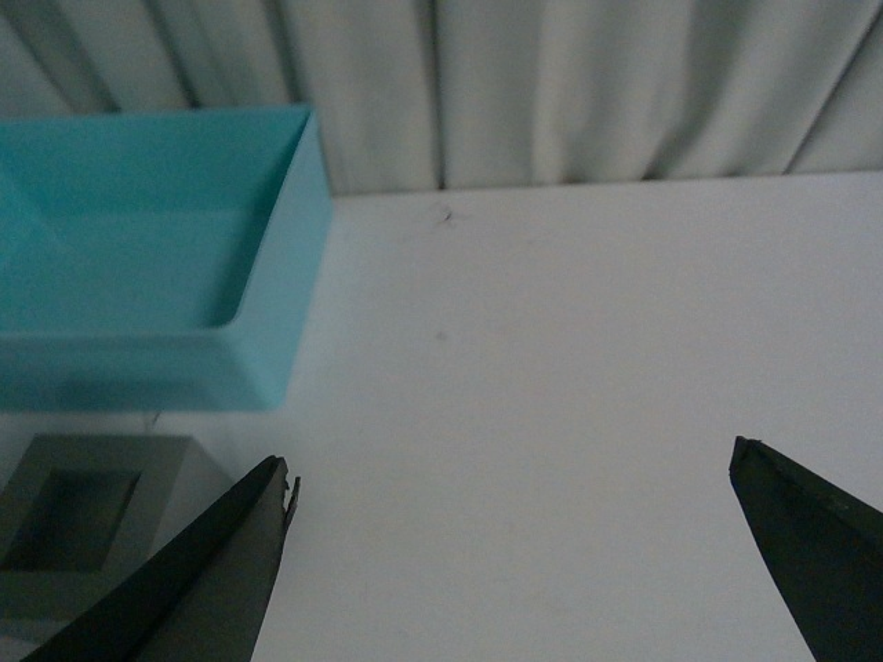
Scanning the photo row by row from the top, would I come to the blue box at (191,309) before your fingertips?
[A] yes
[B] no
A
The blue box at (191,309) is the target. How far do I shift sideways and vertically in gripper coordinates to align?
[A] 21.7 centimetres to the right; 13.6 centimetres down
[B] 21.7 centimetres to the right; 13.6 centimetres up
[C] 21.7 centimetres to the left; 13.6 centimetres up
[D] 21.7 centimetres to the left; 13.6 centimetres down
D
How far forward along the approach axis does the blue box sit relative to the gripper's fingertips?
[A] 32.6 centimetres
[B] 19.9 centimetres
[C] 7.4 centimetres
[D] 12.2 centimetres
A
